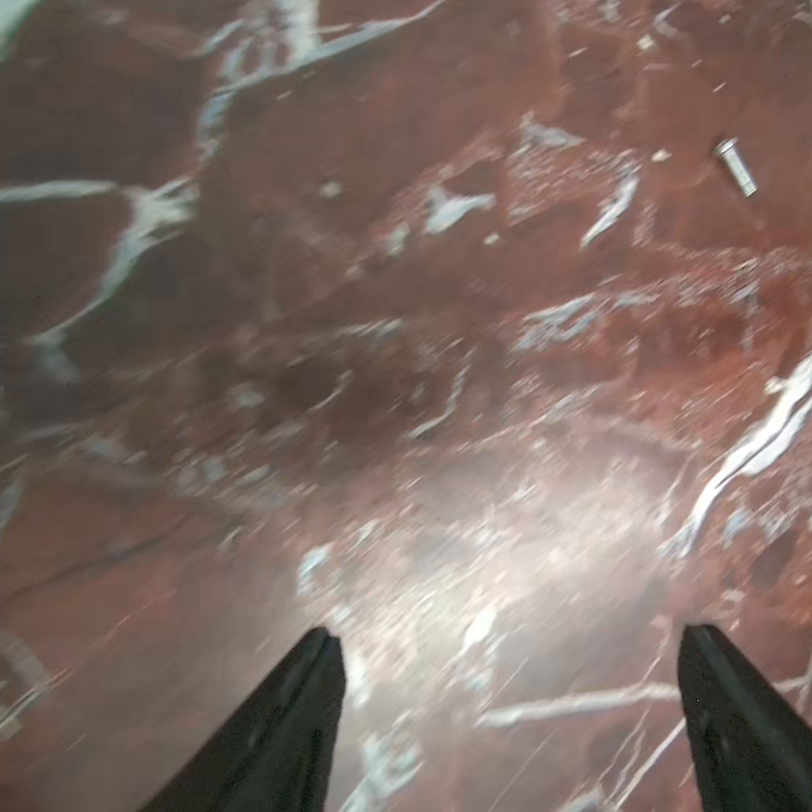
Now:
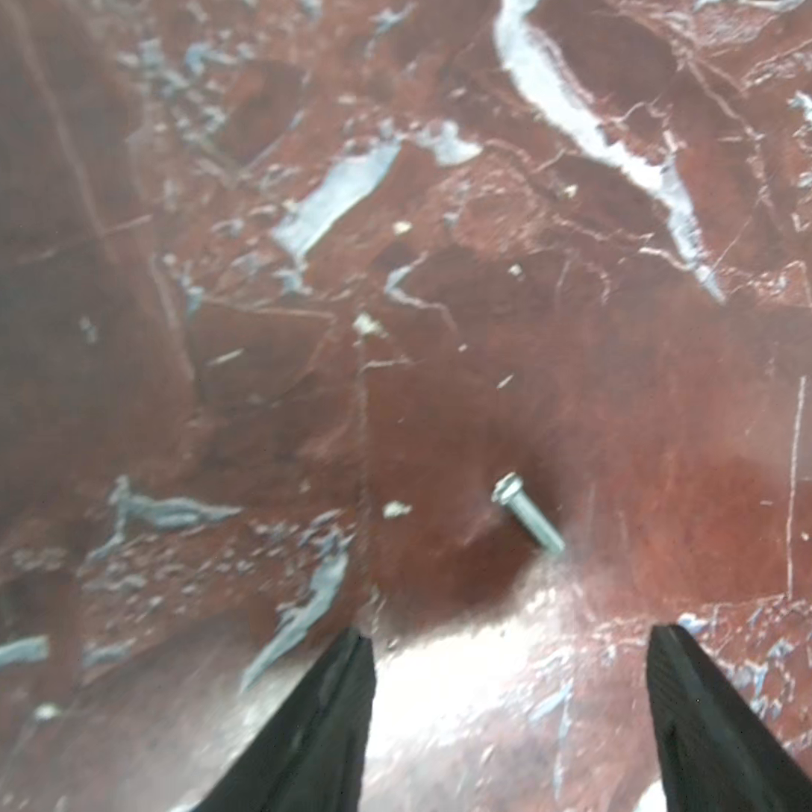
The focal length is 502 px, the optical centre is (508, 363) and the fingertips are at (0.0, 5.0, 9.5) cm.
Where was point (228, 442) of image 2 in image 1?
[577, 101]
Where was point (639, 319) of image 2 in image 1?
[795, 59]
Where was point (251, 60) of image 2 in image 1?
out of view
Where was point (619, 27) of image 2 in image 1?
out of view
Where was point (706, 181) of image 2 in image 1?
out of view
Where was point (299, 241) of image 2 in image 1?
out of view
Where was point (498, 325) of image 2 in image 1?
[715, 52]
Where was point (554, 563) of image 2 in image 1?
[746, 204]
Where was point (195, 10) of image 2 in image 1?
out of view
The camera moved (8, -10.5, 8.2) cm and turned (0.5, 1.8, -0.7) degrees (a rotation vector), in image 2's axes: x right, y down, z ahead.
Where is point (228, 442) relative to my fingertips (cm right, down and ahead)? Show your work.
In image 1: (577, 101)
Lens distortion: small
Without the rotation = (577, 101) rotated by (-0.5, -1.8, 0.7) degrees = (564, 108)
Disparity in x = 564 - 228 = 336 px
Pixels from centre = 564 - 508 = 56 px
Depth = (focal length · move right - pixels from centre · move ahead) / disparity = (502 · 8 - 56 · 8.2) / 336 = (4016 - 459.2) / 336 = 3556.8 / 336 = 10.6 cm
Right of the camera = (x - centre x) · depth / focal length = (228 - 508) · 10.6 / 502 = -5.9 cm
Down from the camera = (y - centre y) · depth / focal length = (442 - 363) · 10.6 / 502 = 1.7 cm
Offset = (right, down, depth) - fingertips = (-5.9, 1.7, 10.6) - (0.0, 5.0, 9.5) = (-5.9, -3.3, 1.1) cm
Is that point where the fingertips would close? no
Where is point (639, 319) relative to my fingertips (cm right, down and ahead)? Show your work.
In image 1: (795, 59)
Lens distortion: small, but non-square pixels can throw off triangulation
Depth ≈ 13.1 cm
Right of the camera = (x - centre x) · depth / focal length = (639 - 508) · 13.1 / 502 = 3.4 cm
Down from the camera = (y - centre y) · depth / focal length = (319 - 363) · 13.1 / 502 = -1.1 cm
Offset = (right, down, depth) - fingertips = (3.4, -1.1, 13.1) - (0.0, 5.0, 9.5) = (3.4, -6.1, 3.6) cm
Is that point where the fingertips would close? no
